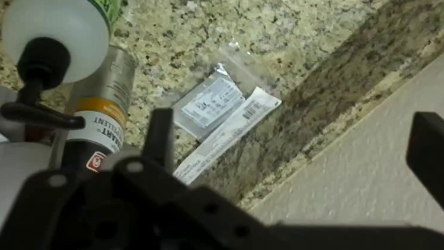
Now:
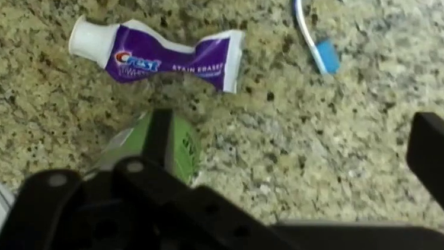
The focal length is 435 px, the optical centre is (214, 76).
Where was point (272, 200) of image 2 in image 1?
[199, 15]
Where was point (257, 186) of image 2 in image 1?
[184, 4]
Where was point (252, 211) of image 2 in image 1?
[183, 29]
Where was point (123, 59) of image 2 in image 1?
out of view
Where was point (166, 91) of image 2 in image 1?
out of view
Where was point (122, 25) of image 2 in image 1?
out of view
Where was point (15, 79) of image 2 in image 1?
out of view
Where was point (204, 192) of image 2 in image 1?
on the gripper
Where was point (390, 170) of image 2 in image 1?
out of view
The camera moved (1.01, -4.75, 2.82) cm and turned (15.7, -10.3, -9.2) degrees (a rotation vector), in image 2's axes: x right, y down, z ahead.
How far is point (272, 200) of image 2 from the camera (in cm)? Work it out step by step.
Same point in image 1: (199, 15)
Lens distortion: small
Corrected for the turn = (199, 15) rotated by (-15.7, 10.3, 9.2) degrees = (278, 140)
Disparity in y = 140 - 200 = -60 px
Pixels from centre = 140 - 76 = 64 px
Depth = (focal length * move down - pixels from centre * move ahead) / disparity = (435 * (-4.75) - 64 * 2.82) / (-60) = (-2066.25 - 180.48) / (-60) = -2246.73 / (-60) = 37.4 cm
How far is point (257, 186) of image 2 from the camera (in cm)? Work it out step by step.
Same point in image 1: (184, 4)
Lens distortion: small
Corrected for the turn = (184, 4) rotated by (-15.7, 10.3, 9.2) degrees = (265, 126)
Disparity in y = 126 - 186 = -60 px
Pixels from centre = 126 - 76 = 50 px
Depth = (focal length * move down - pixels from centre * move ahead) / disparity = (435 * (-4.75) - 50 * 2.82) / (-60) = (-2066.25 - 141) / (-60) = -2207.25 / (-60) = 36.8 cm
